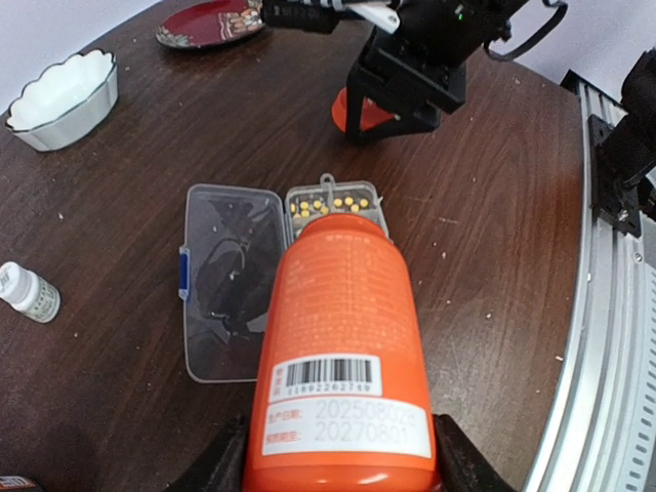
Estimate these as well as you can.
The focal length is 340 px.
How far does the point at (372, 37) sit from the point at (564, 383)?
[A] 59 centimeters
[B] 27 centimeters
[B]
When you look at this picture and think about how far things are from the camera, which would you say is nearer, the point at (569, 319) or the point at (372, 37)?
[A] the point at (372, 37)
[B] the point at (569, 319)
[A]
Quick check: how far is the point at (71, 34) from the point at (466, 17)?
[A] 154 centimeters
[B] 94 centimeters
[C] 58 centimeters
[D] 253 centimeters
[C]
